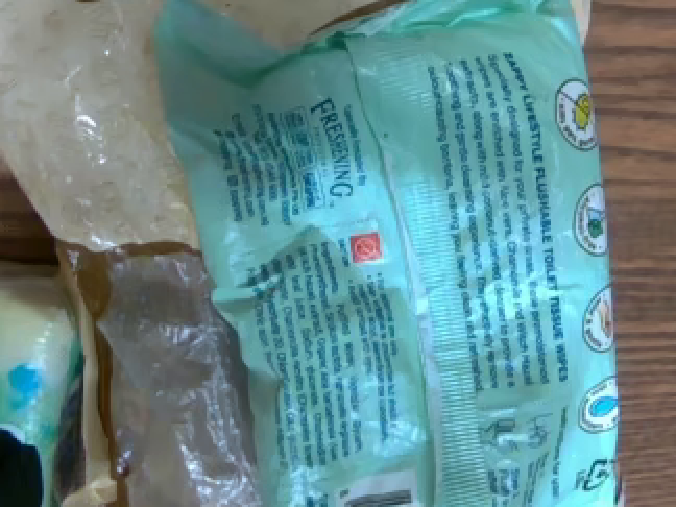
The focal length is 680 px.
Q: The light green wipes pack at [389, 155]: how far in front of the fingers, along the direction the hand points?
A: 40 mm.
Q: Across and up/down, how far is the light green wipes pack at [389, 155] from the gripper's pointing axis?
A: 7 mm to the right, 32 mm up.
